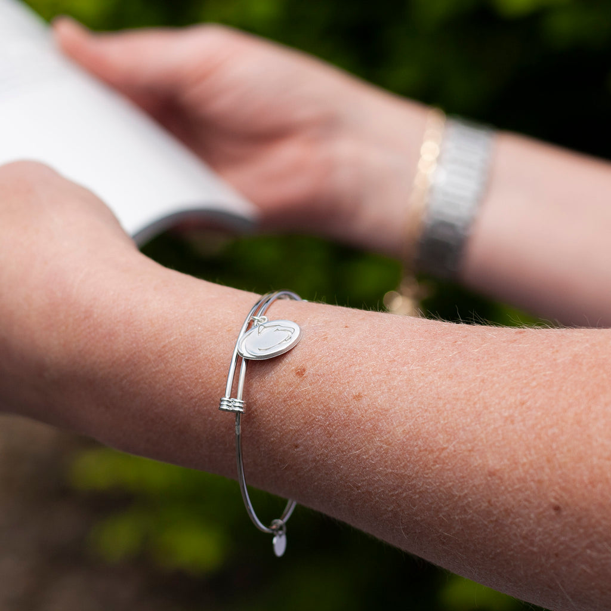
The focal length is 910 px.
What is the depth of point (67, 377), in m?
0.241
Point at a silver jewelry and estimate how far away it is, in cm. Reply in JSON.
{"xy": [257, 349], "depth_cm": 22.6}
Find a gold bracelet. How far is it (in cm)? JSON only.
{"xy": [423, 184], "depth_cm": 35.0}
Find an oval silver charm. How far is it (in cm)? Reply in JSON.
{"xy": [269, 340], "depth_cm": 22.7}
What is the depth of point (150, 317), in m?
0.234
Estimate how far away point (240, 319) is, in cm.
23.4
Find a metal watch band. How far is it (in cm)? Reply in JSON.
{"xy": [453, 197], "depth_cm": 34.3}
